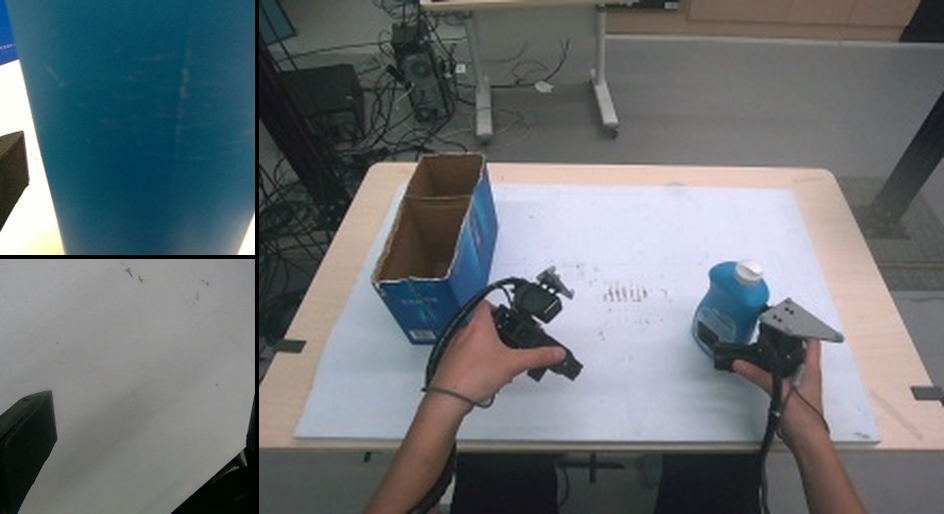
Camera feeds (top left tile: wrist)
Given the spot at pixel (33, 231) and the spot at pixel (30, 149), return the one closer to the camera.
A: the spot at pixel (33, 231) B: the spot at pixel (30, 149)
A
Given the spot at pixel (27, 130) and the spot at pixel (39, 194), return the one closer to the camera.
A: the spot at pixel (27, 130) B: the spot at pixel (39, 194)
B
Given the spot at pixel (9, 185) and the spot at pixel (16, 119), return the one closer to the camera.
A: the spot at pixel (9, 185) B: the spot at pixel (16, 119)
A
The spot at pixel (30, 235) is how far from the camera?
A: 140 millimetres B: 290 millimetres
A
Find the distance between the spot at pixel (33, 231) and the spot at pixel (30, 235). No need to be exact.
3 millimetres
